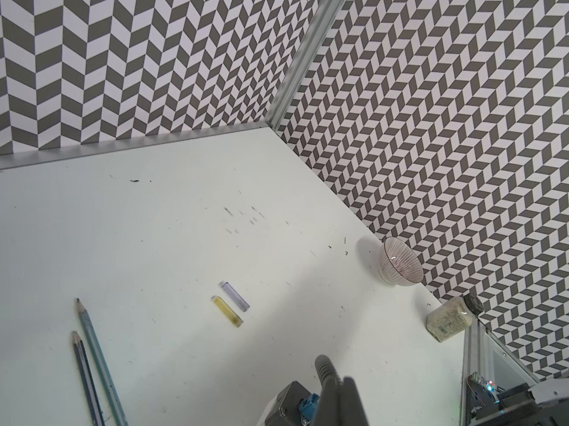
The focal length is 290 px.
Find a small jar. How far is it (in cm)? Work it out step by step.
Position in the image: (451, 319)
Edge pixels: (430, 333), (479, 299)
Apparent size = √((479 − 430)² + (333 − 299)²) = 60 px
Real size ≈ 11.9 cm
Depth = focal length × real size / apparent size = 290 × 11.9 / 60 = 57.5 cm
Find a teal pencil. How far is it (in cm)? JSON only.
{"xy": [114, 402], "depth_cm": 27.2}
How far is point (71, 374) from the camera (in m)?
0.269
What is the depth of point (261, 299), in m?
0.438
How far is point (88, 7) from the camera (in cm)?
31.2
